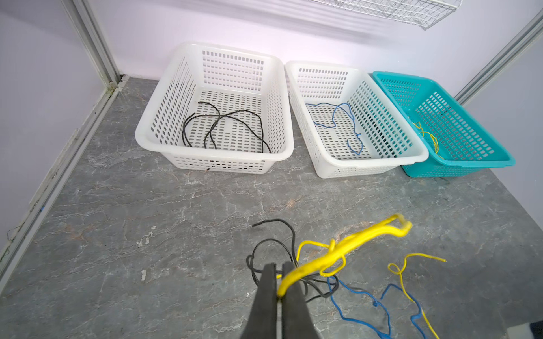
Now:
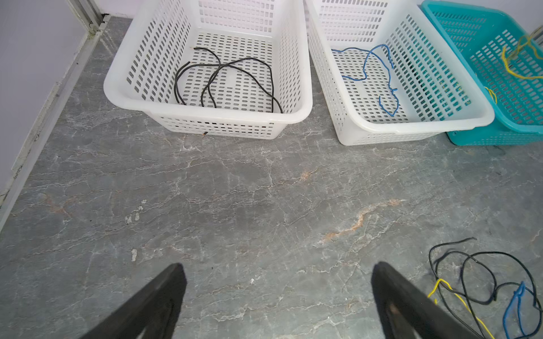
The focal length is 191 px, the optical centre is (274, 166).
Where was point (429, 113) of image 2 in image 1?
[386, 152]
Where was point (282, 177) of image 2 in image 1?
[272, 205]
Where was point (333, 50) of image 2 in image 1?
[308, 104]
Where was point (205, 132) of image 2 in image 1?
[208, 169]
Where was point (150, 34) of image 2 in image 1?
[170, 91]
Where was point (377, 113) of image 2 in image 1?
[347, 153]
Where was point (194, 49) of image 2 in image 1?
[198, 103]
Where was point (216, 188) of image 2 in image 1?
[216, 215]
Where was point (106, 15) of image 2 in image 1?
[124, 76]
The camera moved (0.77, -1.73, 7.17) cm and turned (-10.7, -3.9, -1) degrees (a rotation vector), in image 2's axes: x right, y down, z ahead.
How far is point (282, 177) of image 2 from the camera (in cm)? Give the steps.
Same point in image 1: (272, 205)
Lens distortion: small
With the camera's turn undone = (272, 205) rotated by (10.7, 3.9, 1) degrees = (285, 169)
Parallax in y = 169 - 177 = -8 px, too small to triangulate
Depth by eye ~ 32.9 cm
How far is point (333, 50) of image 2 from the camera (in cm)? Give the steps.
Same point in image 1: (308, 104)
Lens distortion: small, but non-square pixels can throw off triangulation
Depth by eye ~ 47.9 cm
